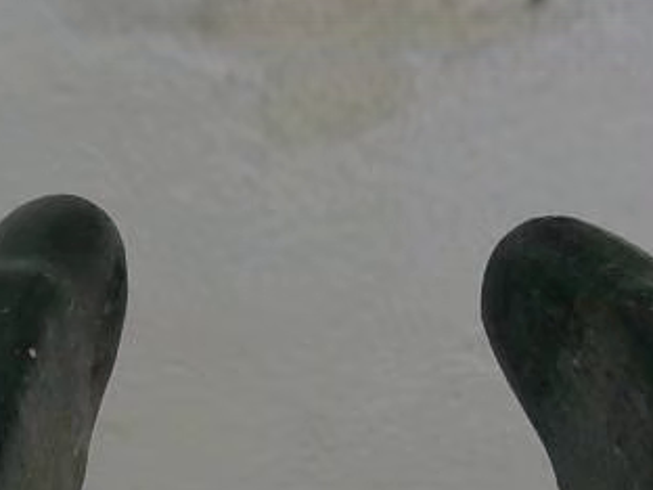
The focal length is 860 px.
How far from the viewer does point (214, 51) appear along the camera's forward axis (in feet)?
0.626

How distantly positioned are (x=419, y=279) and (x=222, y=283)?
58 mm

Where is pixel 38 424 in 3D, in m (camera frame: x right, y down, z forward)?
(-0.023, 0.014, 0.068)

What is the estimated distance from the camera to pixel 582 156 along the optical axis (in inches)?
9.55

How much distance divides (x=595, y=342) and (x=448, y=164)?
15.0 cm

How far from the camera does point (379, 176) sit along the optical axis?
22.6 cm

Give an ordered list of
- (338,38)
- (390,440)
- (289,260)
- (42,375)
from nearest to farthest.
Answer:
(42,375), (338,38), (289,260), (390,440)

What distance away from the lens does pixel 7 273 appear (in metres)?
0.077

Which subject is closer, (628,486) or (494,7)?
(628,486)

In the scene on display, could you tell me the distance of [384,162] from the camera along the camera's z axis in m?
0.223

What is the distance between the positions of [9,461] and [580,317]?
5.4 cm

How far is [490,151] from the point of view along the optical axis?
232mm

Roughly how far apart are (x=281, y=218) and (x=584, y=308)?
0.474 ft

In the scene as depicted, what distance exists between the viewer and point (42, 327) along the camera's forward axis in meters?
0.071

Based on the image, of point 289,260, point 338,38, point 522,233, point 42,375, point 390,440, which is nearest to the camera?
point 42,375

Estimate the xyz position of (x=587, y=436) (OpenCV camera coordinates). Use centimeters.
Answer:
(2.5, 1.8, 8.6)

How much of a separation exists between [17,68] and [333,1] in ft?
0.237

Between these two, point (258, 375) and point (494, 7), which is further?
point (258, 375)

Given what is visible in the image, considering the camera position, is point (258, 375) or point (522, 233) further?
point (258, 375)

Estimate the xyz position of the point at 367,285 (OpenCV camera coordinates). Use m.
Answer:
(0.011, 0.012, 0.248)

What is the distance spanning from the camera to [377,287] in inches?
9.83

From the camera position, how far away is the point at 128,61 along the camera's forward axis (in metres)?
0.186

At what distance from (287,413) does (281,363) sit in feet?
0.074
